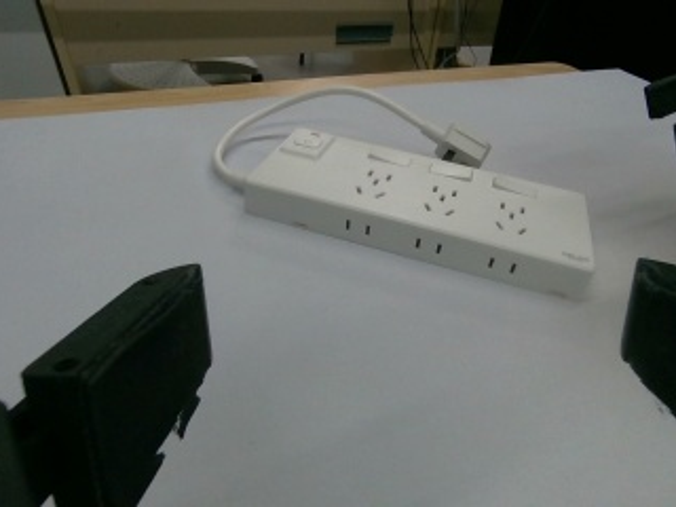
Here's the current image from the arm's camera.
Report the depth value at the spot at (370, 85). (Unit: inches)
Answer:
The camera is 21.3 inches from the spot at (370, 85).
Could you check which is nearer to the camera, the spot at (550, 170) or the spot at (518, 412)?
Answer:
The spot at (518, 412) is closer to the camera.
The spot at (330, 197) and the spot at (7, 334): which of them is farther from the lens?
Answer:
It's the spot at (330, 197).
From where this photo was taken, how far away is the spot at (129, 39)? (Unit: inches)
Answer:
Maybe 49.5 inches.
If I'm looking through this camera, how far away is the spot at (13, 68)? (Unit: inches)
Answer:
46.7 inches, roughly.
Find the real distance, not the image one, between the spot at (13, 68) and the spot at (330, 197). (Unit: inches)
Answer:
About 50.3 inches.
